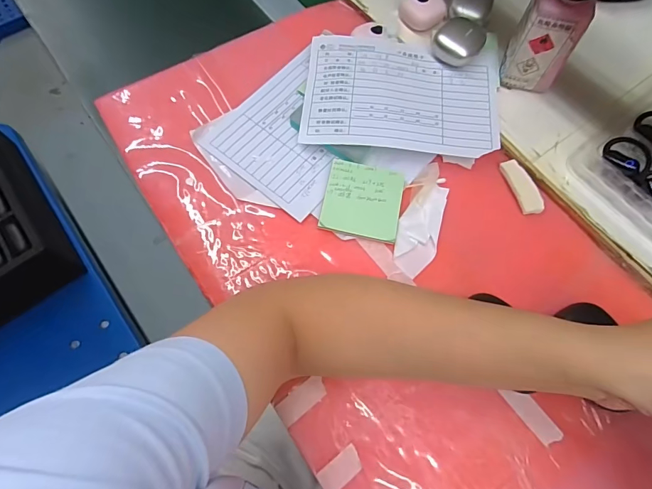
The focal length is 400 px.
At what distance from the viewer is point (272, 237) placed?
0.390 meters

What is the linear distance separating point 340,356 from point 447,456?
136 millimetres

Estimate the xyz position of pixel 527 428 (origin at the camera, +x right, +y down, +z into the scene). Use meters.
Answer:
(0.169, 0.155, 0.340)

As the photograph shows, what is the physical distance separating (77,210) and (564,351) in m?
1.445

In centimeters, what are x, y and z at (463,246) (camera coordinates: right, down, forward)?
(13.7, 0.2, 39.8)

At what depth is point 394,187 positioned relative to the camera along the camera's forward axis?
1.320ft

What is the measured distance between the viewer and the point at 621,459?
343 millimetres

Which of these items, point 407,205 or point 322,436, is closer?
point 322,436

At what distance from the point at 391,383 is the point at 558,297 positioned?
174 mm

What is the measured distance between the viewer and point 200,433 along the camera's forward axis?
0.199 meters

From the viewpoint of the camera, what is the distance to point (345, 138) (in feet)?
1.350

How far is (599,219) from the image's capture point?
390mm

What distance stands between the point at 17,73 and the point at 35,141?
0.396 metres

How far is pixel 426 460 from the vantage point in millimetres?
330

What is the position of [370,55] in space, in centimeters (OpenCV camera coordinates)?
(5.1, -21.3, 44.3)

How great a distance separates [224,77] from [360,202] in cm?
22.3

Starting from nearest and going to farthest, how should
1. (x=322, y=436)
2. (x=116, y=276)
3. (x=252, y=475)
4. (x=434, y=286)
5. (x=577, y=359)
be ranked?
(x=577, y=359) < (x=322, y=436) < (x=434, y=286) < (x=252, y=475) < (x=116, y=276)

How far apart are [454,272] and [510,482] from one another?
0.177 m

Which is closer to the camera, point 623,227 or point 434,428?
point 434,428

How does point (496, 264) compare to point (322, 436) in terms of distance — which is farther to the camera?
point (496, 264)

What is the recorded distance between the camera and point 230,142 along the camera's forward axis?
1.396 feet

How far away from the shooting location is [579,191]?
0.401m

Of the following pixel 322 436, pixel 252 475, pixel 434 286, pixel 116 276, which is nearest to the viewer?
pixel 322 436
